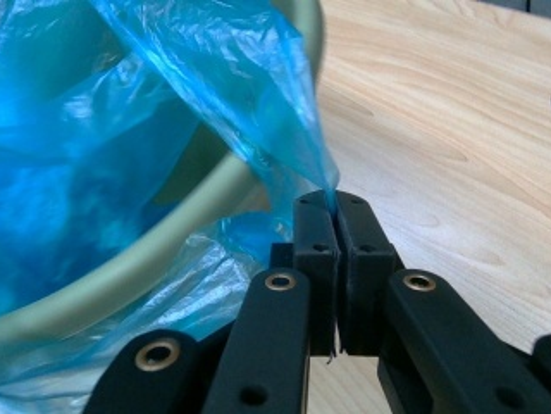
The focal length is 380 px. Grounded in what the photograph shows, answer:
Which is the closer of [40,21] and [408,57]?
[40,21]

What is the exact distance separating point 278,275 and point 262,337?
18mm

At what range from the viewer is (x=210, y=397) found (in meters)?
0.048

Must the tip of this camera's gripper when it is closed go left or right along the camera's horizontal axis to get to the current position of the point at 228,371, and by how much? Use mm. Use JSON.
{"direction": "left", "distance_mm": 20}

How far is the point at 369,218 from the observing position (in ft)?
0.304

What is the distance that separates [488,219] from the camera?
0.891ft

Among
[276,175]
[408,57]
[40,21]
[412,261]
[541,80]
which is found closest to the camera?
[276,175]

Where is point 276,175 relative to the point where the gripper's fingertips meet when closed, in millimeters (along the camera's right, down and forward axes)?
(-13, -18, 23)

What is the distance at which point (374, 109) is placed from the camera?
14.18 inches

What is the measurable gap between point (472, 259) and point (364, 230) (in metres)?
0.214

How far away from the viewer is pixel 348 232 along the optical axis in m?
0.086

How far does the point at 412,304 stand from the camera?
65 millimetres

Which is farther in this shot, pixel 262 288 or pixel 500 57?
pixel 500 57

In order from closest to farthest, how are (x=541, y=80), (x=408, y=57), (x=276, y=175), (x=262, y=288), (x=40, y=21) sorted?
(x=262, y=288)
(x=276, y=175)
(x=40, y=21)
(x=541, y=80)
(x=408, y=57)

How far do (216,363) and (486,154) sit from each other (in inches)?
12.08

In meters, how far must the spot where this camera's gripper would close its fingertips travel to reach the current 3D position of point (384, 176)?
0.222

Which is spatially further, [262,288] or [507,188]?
[507,188]

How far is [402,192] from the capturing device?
304mm

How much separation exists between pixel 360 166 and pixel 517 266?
143 millimetres

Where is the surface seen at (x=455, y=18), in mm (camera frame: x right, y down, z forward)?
(195, -204, 395)

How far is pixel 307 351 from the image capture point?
57 millimetres

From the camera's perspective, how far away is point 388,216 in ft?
0.975

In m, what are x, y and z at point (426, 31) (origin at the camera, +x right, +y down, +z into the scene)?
(0.163, -0.189, 0.396)

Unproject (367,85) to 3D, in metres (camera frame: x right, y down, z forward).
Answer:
(0.095, -0.124, 0.379)

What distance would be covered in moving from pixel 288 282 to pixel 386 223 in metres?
0.237

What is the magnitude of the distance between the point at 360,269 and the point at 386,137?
28.6 cm

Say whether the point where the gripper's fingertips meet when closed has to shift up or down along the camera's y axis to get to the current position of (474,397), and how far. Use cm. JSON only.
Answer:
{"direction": "down", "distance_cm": 1.7}
